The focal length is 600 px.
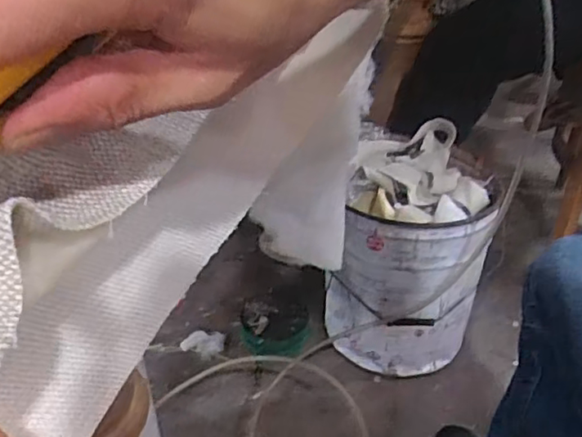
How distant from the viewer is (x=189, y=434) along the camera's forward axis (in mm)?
983

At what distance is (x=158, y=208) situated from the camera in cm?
26.4

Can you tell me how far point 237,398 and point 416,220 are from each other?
44.8 centimetres

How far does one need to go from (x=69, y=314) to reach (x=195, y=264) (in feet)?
0.236

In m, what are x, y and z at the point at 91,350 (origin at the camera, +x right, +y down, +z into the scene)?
(-0.075, 0.050, 0.227)

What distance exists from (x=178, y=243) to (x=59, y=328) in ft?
0.233

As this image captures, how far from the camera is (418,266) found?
0.921 metres

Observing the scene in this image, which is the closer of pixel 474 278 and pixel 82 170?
pixel 82 170

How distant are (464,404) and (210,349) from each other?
465mm

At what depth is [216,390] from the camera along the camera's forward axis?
41.86 inches

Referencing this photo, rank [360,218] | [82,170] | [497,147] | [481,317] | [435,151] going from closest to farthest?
1. [82,170]
2. [360,218]
3. [435,151]
4. [481,317]
5. [497,147]

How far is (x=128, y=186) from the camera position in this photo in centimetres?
20.9

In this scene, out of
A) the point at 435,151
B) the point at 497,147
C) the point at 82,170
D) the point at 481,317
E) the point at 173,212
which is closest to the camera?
the point at 82,170

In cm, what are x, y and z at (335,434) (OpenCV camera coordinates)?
(7.5, 36.4, 100.9)

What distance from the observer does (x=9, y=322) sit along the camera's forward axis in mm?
153

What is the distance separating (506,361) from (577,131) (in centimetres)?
59.9

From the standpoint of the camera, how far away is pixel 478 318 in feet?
4.018

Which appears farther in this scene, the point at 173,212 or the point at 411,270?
the point at 411,270

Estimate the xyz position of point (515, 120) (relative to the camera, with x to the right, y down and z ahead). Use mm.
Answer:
(651, -283, 1737)

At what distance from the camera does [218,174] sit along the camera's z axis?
29.8 centimetres

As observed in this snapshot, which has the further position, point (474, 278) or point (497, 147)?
point (497, 147)

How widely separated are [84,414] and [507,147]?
1.679 metres

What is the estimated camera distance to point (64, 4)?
5.34 inches
